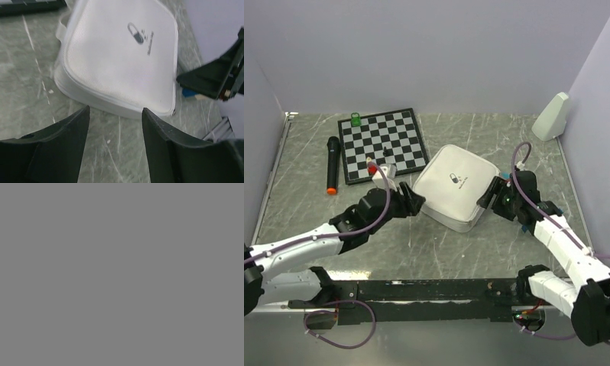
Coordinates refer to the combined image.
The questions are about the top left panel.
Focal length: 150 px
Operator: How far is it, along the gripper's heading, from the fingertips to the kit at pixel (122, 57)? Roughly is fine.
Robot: About 11cm
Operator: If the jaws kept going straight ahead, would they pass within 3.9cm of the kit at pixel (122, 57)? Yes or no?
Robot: Yes
